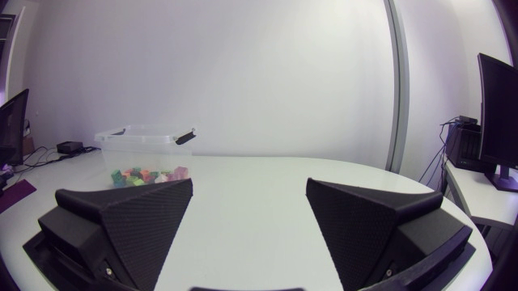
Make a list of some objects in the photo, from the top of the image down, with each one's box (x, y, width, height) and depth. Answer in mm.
- clear plastic bin: [95, 124, 97, 64]; 390 mm
- colorful toy block: [174, 167, 15, 12]; 475 mm
- colorful toy block: [111, 170, 11, 12]; 420 mm

